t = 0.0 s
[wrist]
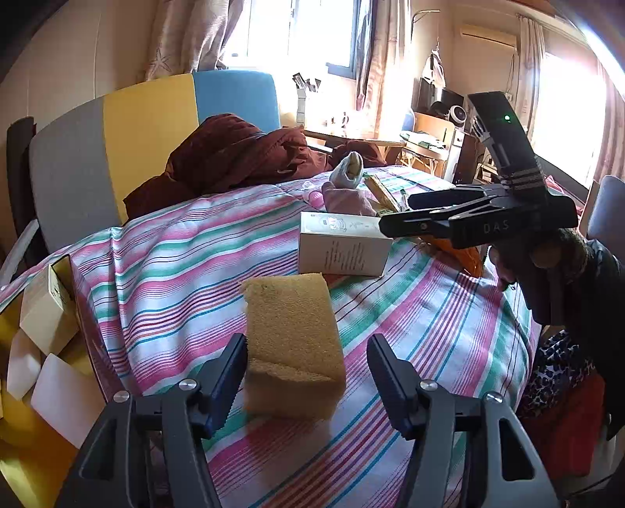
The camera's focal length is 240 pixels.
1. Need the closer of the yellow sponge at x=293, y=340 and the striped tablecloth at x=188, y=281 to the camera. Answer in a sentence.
In the depth comparison of the yellow sponge at x=293, y=340 and the striped tablecloth at x=188, y=281, the closer one is the yellow sponge.
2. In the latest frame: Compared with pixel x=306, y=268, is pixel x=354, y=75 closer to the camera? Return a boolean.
false
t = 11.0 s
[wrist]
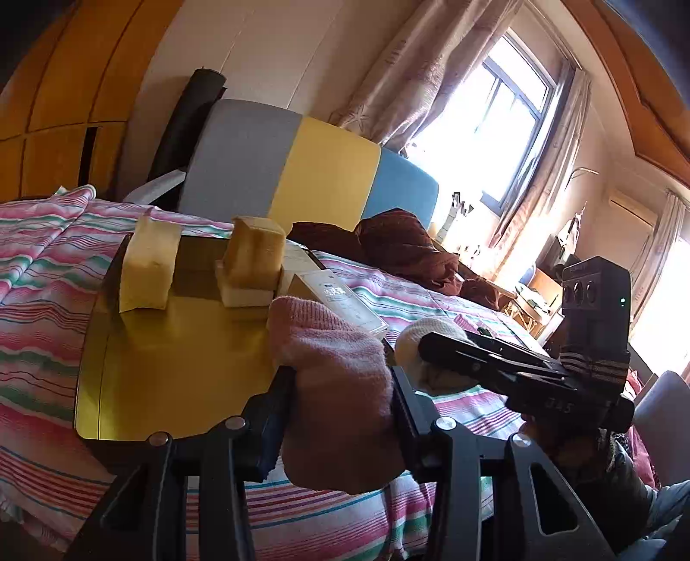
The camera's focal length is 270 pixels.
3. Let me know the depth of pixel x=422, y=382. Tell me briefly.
Pixel x=422, y=382 lies at roughly 16.2 centimeters from the camera.
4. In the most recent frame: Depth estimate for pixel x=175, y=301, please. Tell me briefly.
The z-distance from the camera to pixel x=175, y=301 is 26.7 centimeters.
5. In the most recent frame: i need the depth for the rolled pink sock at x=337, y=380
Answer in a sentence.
The rolled pink sock at x=337, y=380 appears at a camera distance of 9.6 centimeters.
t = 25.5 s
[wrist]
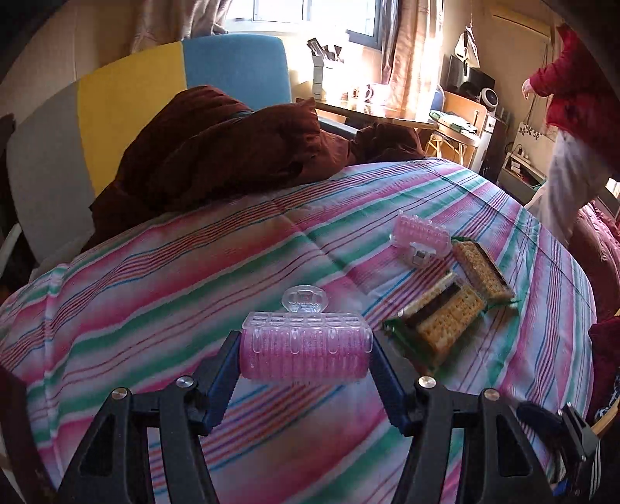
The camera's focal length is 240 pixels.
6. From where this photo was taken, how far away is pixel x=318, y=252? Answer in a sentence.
As far as I can tell, pixel x=318, y=252 is 22.7 centimeters from the camera.
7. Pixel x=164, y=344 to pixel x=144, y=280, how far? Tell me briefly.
The 3D distance between pixel x=164, y=344 and pixel x=144, y=280 comes to 7.7 centimeters.
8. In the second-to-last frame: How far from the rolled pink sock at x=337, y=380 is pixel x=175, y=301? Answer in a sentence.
In the real scene, pixel x=175, y=301 and the rolled pink sock at x=337, y=380 are separated by 25.7 centimeters, point to point.
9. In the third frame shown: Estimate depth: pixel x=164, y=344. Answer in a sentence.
As far as I can tell, pixel x=164, y=344 is 15.3 centimeters from the camera.
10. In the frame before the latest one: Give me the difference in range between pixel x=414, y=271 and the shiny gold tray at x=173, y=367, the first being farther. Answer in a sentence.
Taking the shiny gold tray at x=173, y=367 as the reference, pixel x=414, y=271 is farther away by 42.4 centimeters.
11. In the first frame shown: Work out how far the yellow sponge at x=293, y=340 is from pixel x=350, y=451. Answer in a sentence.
A straight line from the yellow sponge at x=293, y=340 to pixel x=350, y=451 would be 8.6 centimeters long.
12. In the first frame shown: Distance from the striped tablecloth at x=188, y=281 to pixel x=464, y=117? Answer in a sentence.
The striped tablecloth at x=188, y=281 lies at a distance from pixel x=464, y=117 of about 282.6 centimeters.
